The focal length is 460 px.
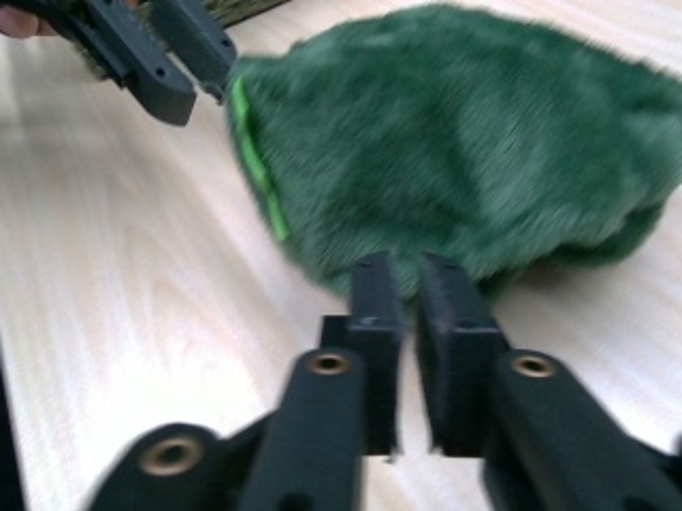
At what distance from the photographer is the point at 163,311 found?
7.88 inches

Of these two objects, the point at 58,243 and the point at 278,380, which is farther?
the point at 58,243

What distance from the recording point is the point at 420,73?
148mm

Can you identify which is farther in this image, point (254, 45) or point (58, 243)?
point (254, 45)

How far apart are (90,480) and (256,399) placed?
0.06 m

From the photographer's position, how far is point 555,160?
0.474 feet

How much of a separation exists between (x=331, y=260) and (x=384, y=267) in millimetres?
57

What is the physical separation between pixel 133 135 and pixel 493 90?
22.0 centimetres

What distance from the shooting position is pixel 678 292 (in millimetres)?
163

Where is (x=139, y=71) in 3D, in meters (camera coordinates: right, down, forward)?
(-0.063, -0.058, 0.147)

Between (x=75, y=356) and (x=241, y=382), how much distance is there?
0.08 metres

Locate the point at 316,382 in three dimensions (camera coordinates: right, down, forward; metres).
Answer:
(-0.003, 0.018, 0.066)

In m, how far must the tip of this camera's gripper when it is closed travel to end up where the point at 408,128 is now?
0.06

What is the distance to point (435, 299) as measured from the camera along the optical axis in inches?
3.38

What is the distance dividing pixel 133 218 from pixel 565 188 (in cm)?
20.0

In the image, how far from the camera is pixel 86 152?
0.917ft

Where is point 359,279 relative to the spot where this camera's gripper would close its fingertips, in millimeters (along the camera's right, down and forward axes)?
(-9, -4, -20)

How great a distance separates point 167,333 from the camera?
193 millimetres

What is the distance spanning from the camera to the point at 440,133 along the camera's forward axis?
149 millimetres

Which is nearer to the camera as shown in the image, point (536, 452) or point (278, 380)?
point (536, 452)

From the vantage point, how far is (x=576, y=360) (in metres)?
0.16

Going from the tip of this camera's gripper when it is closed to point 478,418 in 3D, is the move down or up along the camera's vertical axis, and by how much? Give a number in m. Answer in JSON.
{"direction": "down", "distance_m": 0.019}

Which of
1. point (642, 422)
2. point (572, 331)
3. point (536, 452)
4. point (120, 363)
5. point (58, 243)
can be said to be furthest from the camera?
point (58, 243)

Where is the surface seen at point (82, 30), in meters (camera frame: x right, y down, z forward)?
(-0.082, -0.072, 0.149)

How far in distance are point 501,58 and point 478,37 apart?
1.1cm

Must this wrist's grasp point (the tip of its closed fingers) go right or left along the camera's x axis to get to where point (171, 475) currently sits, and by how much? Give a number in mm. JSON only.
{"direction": "left", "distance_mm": 33}

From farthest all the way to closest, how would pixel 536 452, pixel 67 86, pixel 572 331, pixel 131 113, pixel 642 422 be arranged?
pixel 67 86 → pixel 131 113 → pixel 572 331 → pixel 642 422 → pixel 536 452
